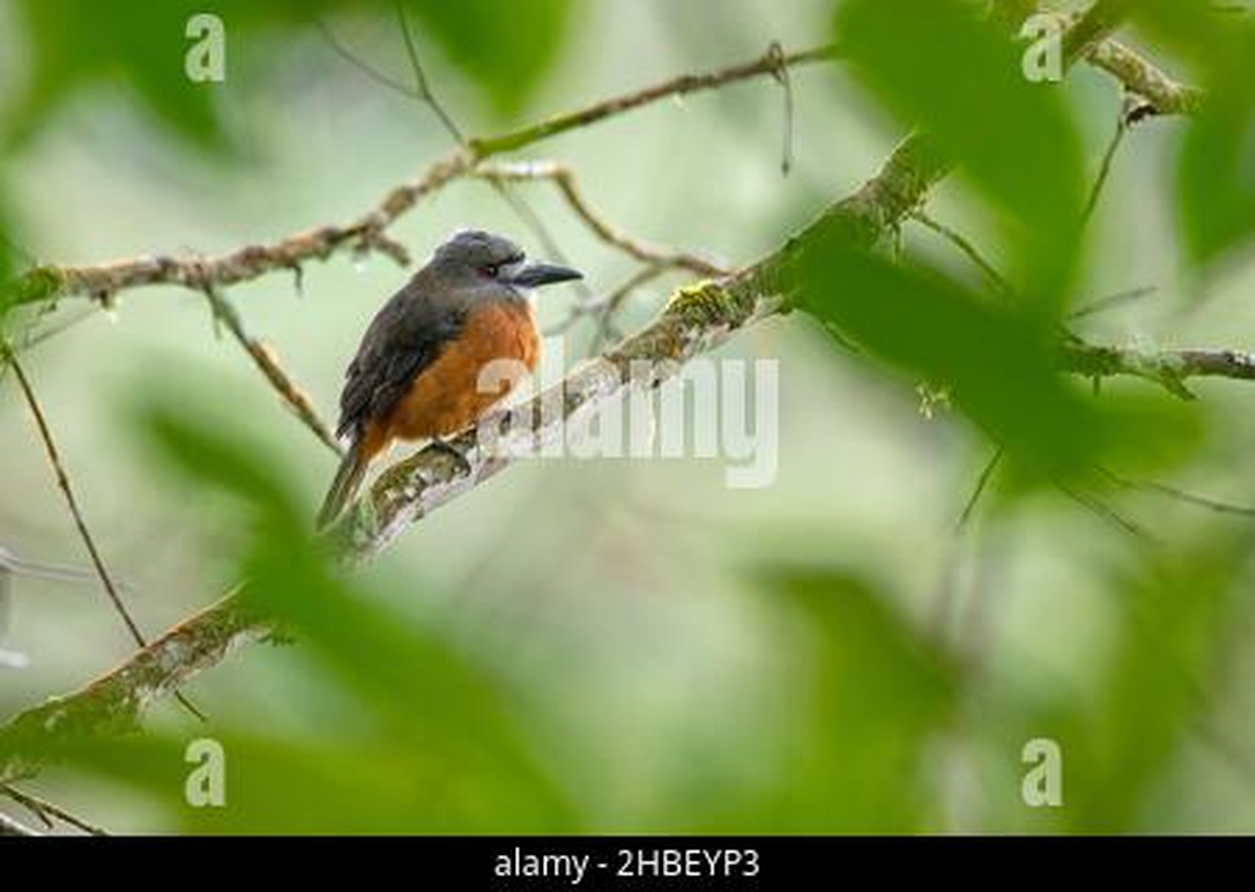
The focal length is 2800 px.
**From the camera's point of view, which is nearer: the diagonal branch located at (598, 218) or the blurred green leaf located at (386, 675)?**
The blurred green leaf.

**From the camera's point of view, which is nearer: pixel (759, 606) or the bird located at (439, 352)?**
Pixel (759, 606).

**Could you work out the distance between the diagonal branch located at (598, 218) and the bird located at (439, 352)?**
16.6 cm.

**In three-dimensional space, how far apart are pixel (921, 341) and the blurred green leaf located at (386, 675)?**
12.6 cm.

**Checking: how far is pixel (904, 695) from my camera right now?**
56.8 cm.

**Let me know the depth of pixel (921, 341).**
55.8 cm.

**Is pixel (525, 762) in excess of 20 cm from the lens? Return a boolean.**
True

